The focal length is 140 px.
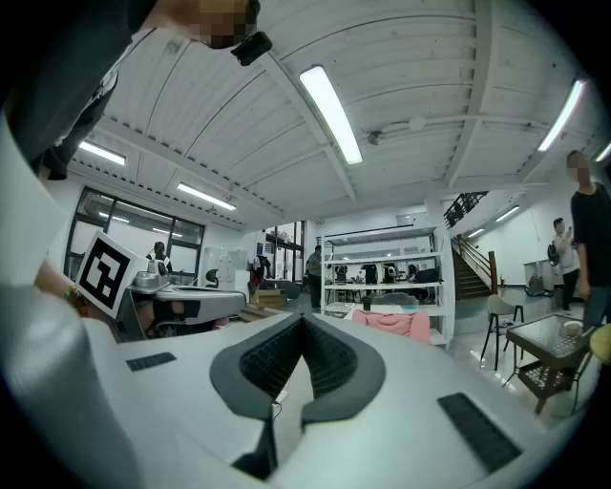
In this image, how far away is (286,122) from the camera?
1484 millimetres

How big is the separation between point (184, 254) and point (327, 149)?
456.2 cm

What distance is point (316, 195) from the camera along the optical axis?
3189mm

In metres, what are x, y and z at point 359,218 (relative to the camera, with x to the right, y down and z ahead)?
(2.059, -0.913, 5.247)

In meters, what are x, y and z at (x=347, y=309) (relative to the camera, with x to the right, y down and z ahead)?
(0.704, 1.105, 2.195)

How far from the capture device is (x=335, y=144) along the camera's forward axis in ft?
5.850

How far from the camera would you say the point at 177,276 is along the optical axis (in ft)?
10.554

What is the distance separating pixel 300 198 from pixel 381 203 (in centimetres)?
183.3

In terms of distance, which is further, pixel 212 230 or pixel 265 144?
pixel 212 230

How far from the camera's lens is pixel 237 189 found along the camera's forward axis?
2.762m

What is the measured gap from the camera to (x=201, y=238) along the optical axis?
159.74 inches

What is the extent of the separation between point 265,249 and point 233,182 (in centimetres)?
342.2

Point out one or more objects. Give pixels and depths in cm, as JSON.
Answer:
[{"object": "armchair", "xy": [399, 325], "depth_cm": 96.1}]

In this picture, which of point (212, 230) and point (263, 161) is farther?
point (212, 230)

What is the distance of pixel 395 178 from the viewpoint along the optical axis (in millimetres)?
2387

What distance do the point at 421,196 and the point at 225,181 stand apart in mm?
3916

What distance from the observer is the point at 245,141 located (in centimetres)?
173.3

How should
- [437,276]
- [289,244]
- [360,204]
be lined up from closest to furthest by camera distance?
[437,276] → [360,204] → [289,244]
